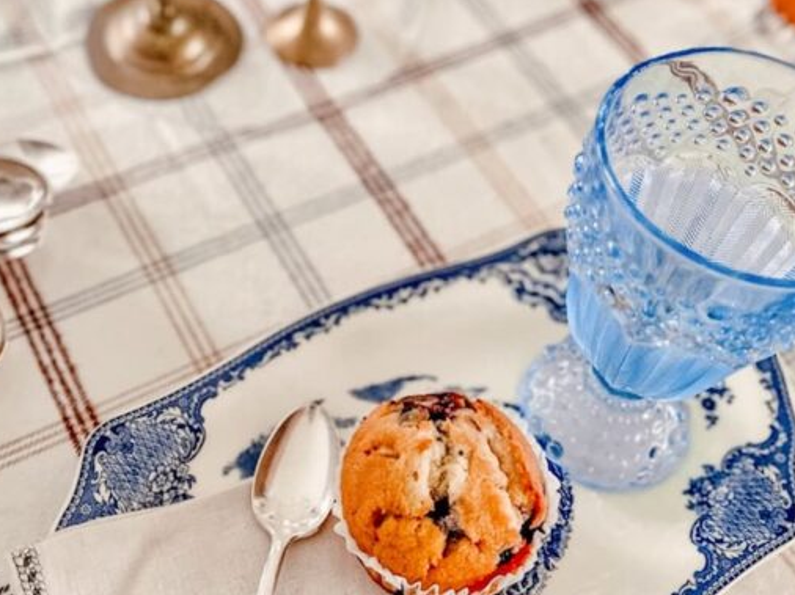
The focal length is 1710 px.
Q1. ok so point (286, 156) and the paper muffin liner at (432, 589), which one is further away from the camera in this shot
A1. point (286, 156)

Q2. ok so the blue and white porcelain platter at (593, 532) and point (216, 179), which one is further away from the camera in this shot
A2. point (216, 179)

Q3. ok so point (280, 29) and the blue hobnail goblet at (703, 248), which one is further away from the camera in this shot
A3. point (280, 29)

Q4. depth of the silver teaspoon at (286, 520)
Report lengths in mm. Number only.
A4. 558

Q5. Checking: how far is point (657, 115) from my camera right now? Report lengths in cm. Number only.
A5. 58.1

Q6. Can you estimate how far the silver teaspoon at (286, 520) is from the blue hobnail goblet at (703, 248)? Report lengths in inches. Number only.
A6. 6.8

